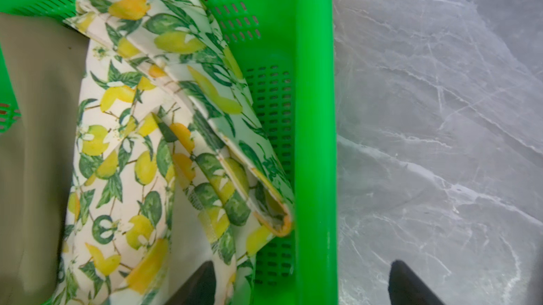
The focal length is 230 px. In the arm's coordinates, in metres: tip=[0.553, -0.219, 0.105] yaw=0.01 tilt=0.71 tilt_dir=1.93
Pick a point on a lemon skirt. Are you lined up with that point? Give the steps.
Lemon skirt: pixel (122, 172)
Spot straight below the gripper: (301, 276)
Offset right in the picture ≈ -0.103 m
Offset up in the picture ≈ 0.041 m
Picture right, in the arm's axes = (cos(yaw), sin(yaw)) = (cos(0.01), sin(0.01)) = (1.000, 0.010)
Picture up, in the arm's axes = (-sin(yaw), cos(yaw)) = (-0.010, 1.000)
Move = offset right × picture right + offset up × picture up = -0.103 × (1.000, 0.010) + 0.041 × (-0.010, 1.000) = (-0.103, 0.040) m
Target = tip + move = (0.553, -0.219) + (-0.103, 0.040) = (0.450, -0.179) m
Length of the move = √((-0.103)² + 0.040²) = 0.110 m
Lined up (within 0.02 m)? 0.110 ≥ 0.02, so no
